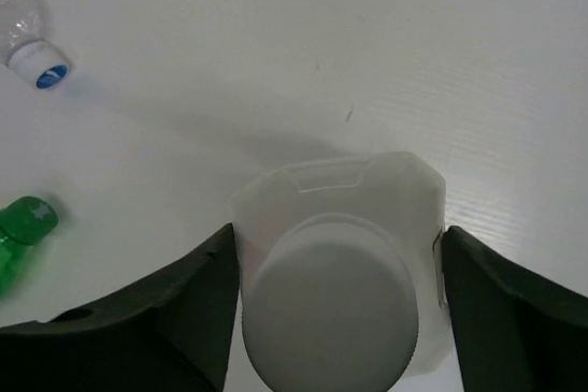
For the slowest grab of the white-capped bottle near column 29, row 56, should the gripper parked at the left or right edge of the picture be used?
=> right
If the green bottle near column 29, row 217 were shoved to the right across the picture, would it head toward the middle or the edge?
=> the middle
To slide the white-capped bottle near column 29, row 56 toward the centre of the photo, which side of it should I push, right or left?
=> left
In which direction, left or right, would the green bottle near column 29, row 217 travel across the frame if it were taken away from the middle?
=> left
